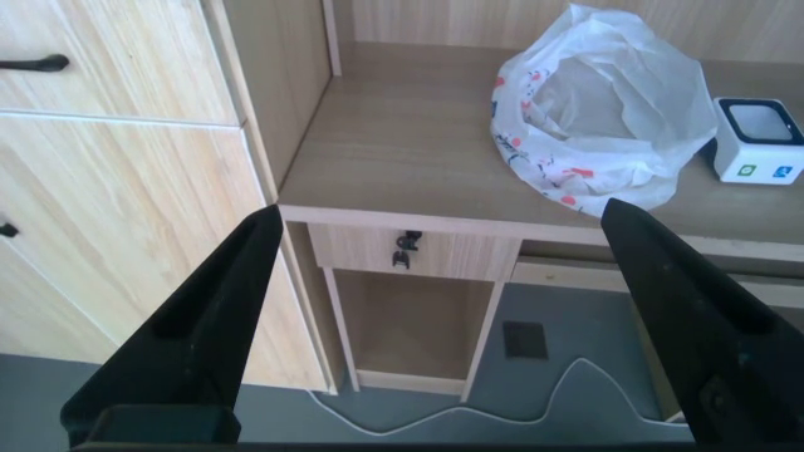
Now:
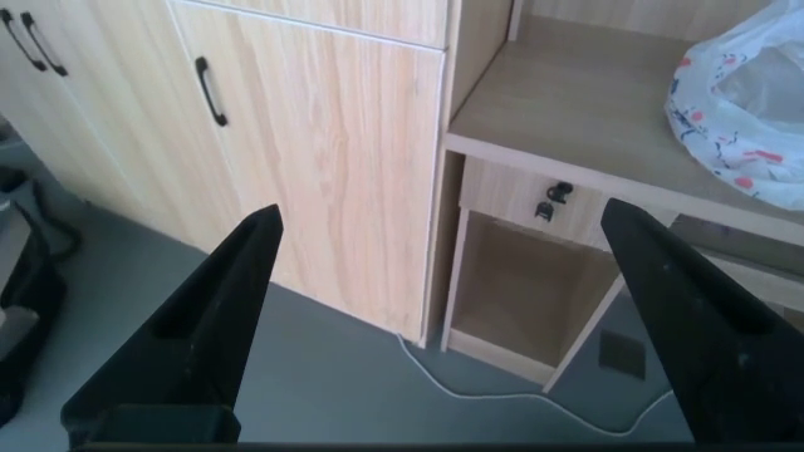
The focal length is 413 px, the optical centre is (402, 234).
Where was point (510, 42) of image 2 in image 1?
[336, 77]
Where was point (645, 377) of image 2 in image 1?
[548, 356]
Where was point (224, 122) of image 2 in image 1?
[13, 231]
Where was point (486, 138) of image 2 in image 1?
[320, 201]
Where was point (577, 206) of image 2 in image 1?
[431, 249]
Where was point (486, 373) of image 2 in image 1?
[403, 400]
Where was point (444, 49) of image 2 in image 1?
[240, 125]
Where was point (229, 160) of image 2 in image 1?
[41, 266]
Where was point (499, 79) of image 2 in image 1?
[328, 125]
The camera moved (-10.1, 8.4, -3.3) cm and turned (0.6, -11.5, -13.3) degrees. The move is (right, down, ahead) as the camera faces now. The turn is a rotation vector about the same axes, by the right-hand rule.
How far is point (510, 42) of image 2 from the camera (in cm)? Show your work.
Match in image 1: (336, 77)
Lens distortion: small
Without the rotation = (336, 77) rotated by (-0.6, 11.5, 13.3) degrees = (456, 81)
Disparity in x = 456 − 510 = -54 px
Pixels from centre = 456 − 402 = 54 px
Depth = (focal length × move right − pixels from centre × move ahead) / disparity = (413 × (-10.1) − 54 × (-3.3)) / (-54) = (-4171.3 − (-178.2)) / (-54) = -3993.1 / (-54) = 73.9 cm
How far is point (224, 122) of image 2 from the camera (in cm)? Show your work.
Match in image 1: (13, 231)
Lens distortion: small
Without the rotation = (13, 231) rotated by (-0.6, 11.5, 13.3) degrees = (154, 168)
Disparity in x = 154 − 224 = -70 px
Pixels from centre = 154 − 402 = -248 px
Depth = (focal length × move right − pixels from centre × move ahead) / disparity = (413 × (-10.1) − (-248) × (-3.3)) / (-70) = (-4171.3 − 818.4) / (-70) = -4989.7 / (-70) = 71.3 cm
